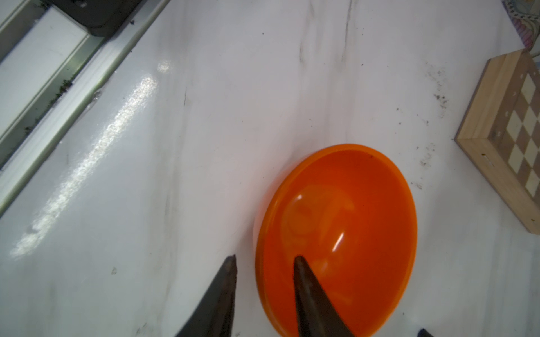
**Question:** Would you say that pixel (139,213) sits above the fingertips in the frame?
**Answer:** Yes.

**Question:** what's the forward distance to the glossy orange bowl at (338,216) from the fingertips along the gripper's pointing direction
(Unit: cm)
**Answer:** 5 cm.

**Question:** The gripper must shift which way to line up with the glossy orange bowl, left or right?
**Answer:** Right.

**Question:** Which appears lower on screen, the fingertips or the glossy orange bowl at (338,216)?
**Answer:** The fingertips.

